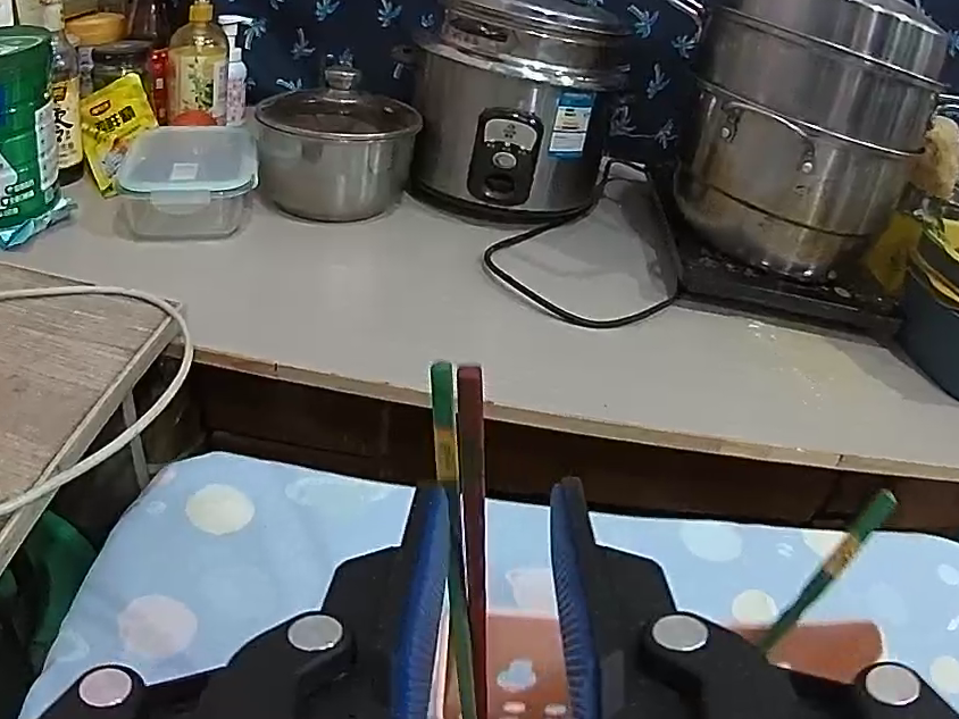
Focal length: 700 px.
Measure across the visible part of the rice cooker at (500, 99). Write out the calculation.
Actual size ≈ 22.4 cm
Opposite edges: (416, 84), (610, 119)
Size in the image = √((610 − 416)² + (119 − 84)²) = 197 px
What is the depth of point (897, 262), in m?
0.765
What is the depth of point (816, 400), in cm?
60.1
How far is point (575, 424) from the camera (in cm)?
52.8
